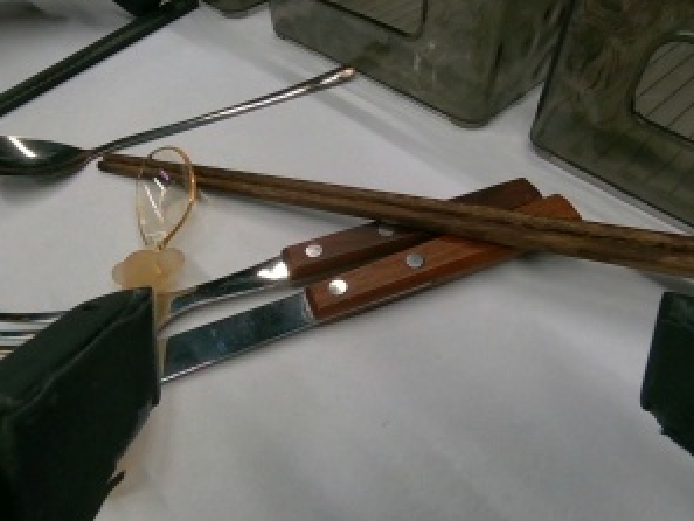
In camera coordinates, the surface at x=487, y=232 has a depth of 6.5 inches.
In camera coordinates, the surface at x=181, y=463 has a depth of 5.4 inches.
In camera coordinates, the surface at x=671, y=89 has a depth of 9.4 inches.
